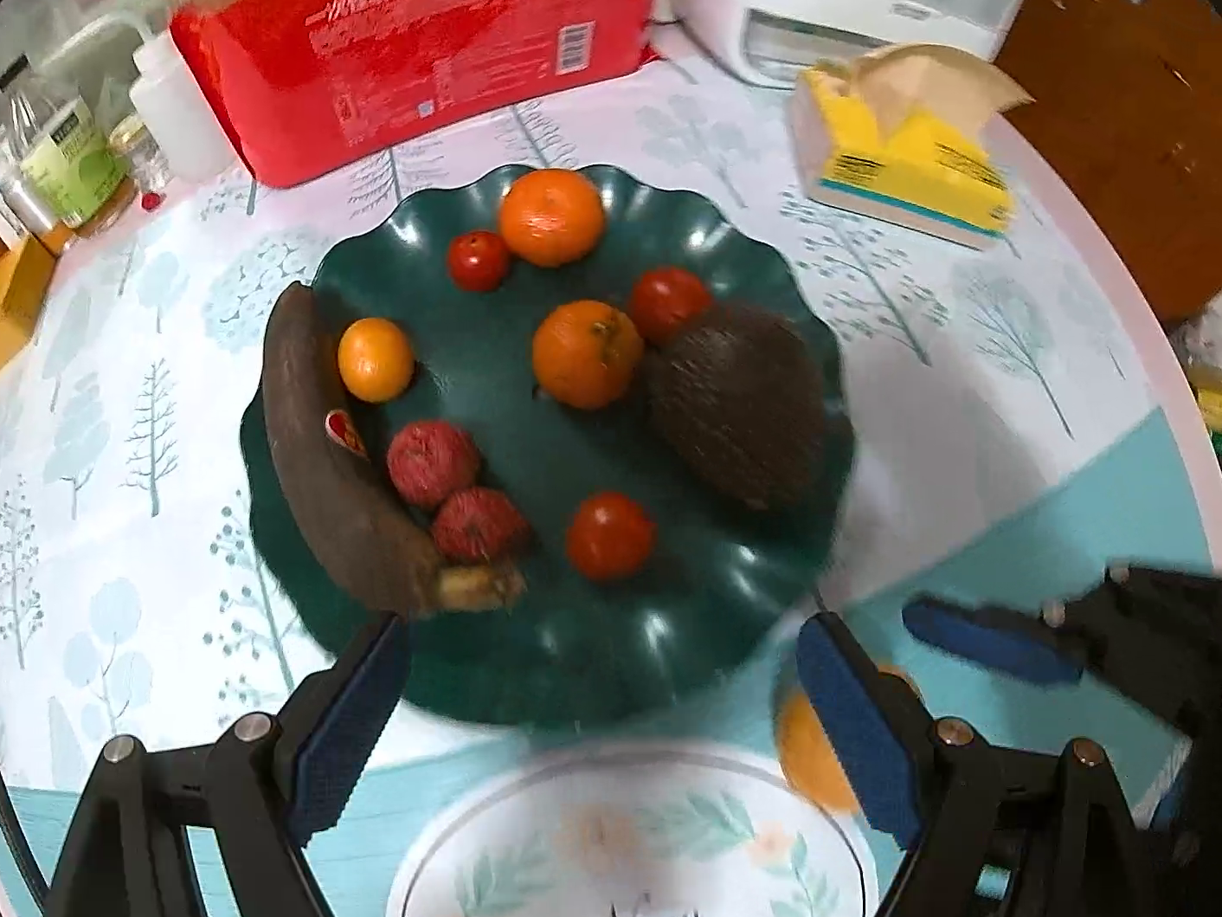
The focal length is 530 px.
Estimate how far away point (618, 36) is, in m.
0.259
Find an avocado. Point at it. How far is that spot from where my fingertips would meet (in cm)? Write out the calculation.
Where the fingertips would meet: at (597, 614), depth ≈ 13.1 cm
Avocado: at (738, 384), depth ≈ 15.5 cm
Forward = object depth - fingertip depth = 15.5 - 13.1 = 2.4 cm
Right of the fingertips ≈ 4.2 cm
Down from the fingertips ≈ -6.2 cm
Straight-line distance = sqrt(forward^2 + right^2 + down^2) = sqrt(2.4^2 + 4.2^2 + (-6.2)^2) = 7.9 cm
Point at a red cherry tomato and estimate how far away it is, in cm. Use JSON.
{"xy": [479, 258], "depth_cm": 20.7}
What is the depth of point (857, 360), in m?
0.227
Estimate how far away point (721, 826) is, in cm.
16.3
